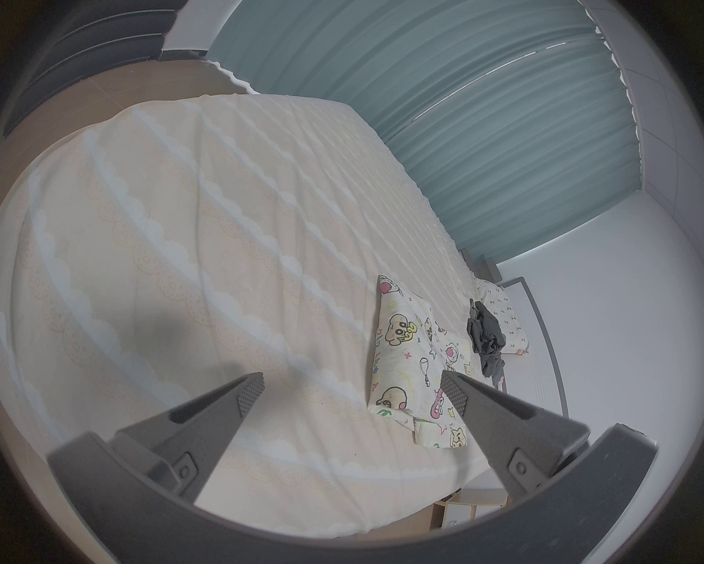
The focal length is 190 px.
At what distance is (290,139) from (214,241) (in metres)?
0.273

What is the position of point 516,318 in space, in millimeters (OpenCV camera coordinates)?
(1423, 312, 1294)

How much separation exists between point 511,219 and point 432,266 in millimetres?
1541

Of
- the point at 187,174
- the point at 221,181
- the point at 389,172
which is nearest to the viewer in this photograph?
the point at 187,174

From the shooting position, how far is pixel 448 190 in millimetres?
1361

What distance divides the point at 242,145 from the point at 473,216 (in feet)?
6.000

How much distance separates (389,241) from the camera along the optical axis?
1.349ft

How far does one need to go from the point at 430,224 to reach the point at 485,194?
0.955m

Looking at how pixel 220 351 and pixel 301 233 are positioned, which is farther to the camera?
pixel 301 233

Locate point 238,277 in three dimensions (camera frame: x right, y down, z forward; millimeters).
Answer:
(-95, -5, 146)

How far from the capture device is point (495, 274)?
167.3 centimetres

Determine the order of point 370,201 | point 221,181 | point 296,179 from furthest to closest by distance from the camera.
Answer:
1. point 370,201
2. point 296,179
3. point 221,181

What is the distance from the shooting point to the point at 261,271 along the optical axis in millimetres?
165

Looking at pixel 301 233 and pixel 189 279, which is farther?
pixel 301 233

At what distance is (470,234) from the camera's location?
1.620 metres

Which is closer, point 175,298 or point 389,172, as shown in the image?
point 175,298

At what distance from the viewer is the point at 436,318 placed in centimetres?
45.6

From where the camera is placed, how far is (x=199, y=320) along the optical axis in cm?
11.0

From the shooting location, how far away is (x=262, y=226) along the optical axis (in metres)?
0.185

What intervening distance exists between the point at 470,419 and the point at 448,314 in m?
0.545

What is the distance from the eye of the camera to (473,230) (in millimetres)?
1581

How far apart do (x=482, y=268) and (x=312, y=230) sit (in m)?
2.133

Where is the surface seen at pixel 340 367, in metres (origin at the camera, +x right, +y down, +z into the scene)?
(-0.010, 0.088, 0.187)
